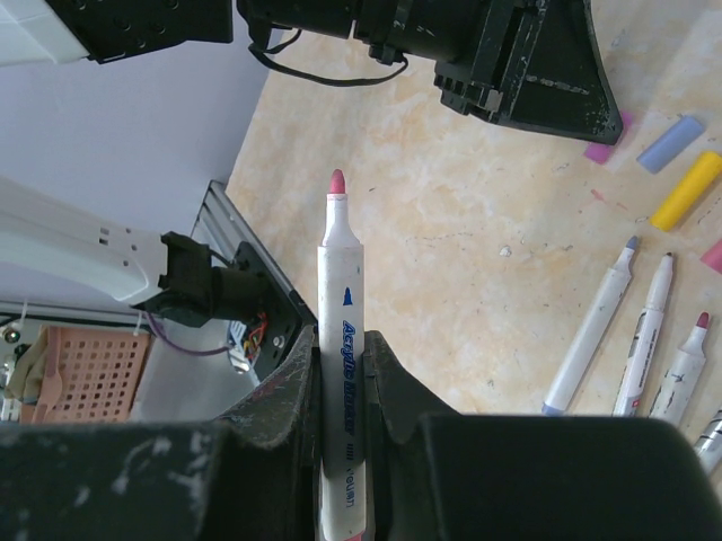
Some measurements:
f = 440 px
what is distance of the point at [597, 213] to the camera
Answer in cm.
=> 26.2 cm
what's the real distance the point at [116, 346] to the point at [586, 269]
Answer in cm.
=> 84.4 cm
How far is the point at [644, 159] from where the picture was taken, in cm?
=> 23.7 cm
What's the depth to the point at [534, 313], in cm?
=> 28.2 cm
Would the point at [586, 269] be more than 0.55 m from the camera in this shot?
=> No
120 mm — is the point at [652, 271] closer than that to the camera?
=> No
